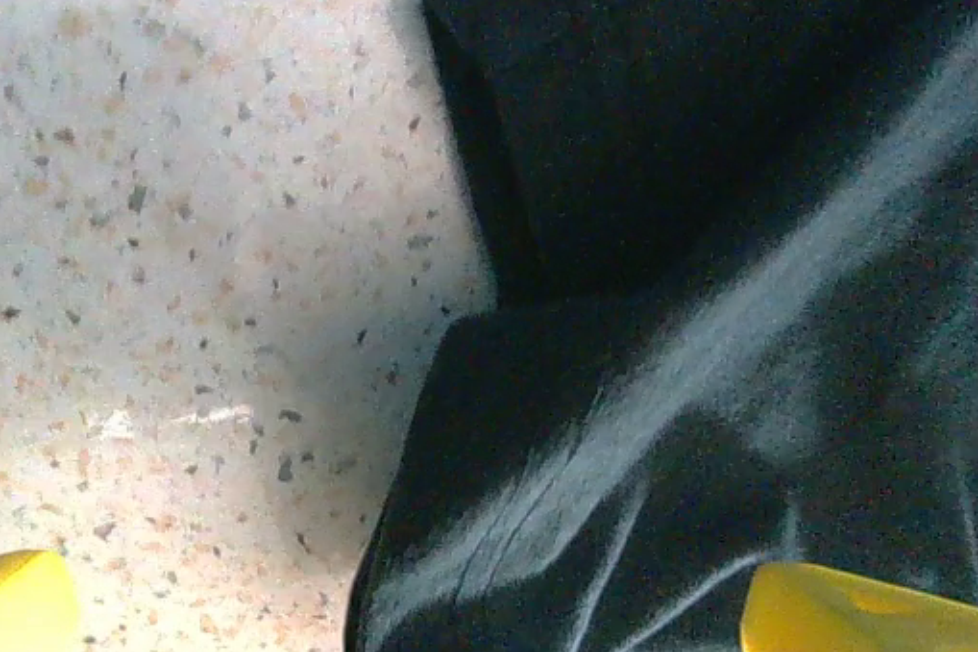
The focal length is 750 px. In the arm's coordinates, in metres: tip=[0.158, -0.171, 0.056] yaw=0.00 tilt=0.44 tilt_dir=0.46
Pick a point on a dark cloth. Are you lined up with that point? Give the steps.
Dark cloth: pixel (727, 79)
Going straight down, the gripper lands at: (306, 446)
Error right in the image ~ 0.079 m
Error up in the image ~ 0.063 m
Image right, in the arm's axes = (cos(yaw), sin(yaw)) = (cos(0.00), sin(0.00)) = (1.000, 0.000)
Image up, in the arm's axes = (-sin(yaw), cos(yaw)) = (0.000, 1.000)
Move = error right * image right + error up * image up = 0.079 * (1.000, 0.000) + 0.063 * (0.000, 1.000) = (0.079, 0.063) m
Target = tip + move = (0.158, -0.171) + (0.079, 0.063) = (0.237, -0.108) m
Distance to move = sqrt(0.079**2 + 0.063**2) = 0.101 m
Lined up (within 0.02 m)? 0.101 >= 0.02, so no
